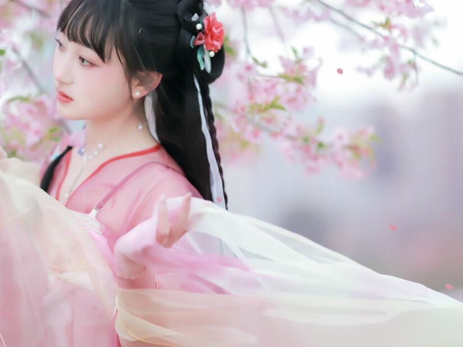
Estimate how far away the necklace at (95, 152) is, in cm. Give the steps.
Opposite edges: (63, 199), (145, 122)
Real size: about 17.2 cm
Size in the image = sqrt((145 - 63)^2 + (199 - 122)^2) = 112 px
Focal length: about 3330 px
Depth = focal length * real size / size in the image = 3330 * 17.2 / 112 = 511.4 cm
